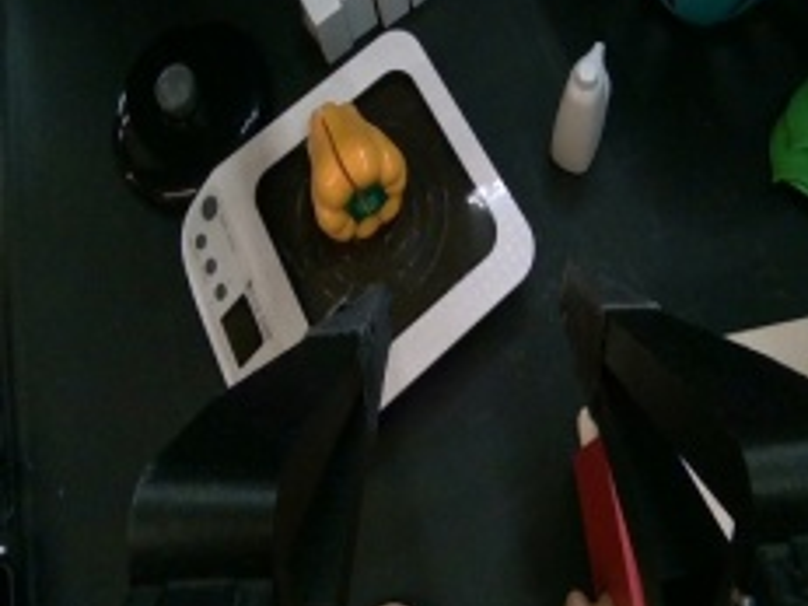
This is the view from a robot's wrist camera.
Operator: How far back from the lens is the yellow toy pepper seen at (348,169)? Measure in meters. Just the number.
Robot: 0.287
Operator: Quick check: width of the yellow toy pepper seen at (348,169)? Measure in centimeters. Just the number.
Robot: 5.0
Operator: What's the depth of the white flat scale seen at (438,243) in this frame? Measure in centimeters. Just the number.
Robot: 31.9
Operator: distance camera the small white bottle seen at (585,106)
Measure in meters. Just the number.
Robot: 0.311
